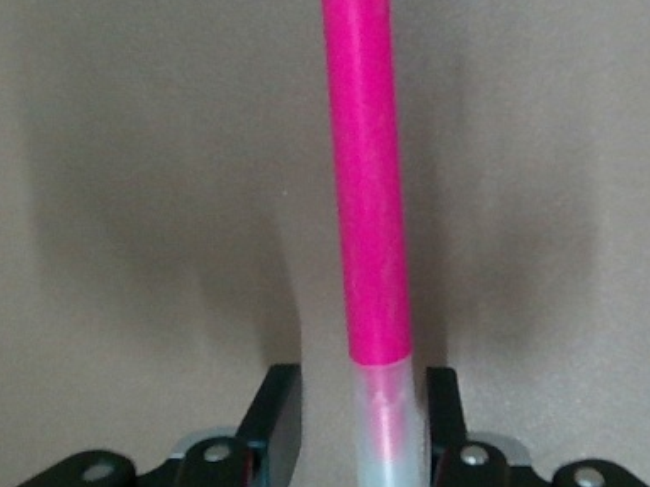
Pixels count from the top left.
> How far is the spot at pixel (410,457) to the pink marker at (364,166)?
They're about 0.07 metres apart.
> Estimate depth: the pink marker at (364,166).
The camera is 0.14 metres from the pink marker at (364,166).
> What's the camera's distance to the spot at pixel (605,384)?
About 0.16 metres.
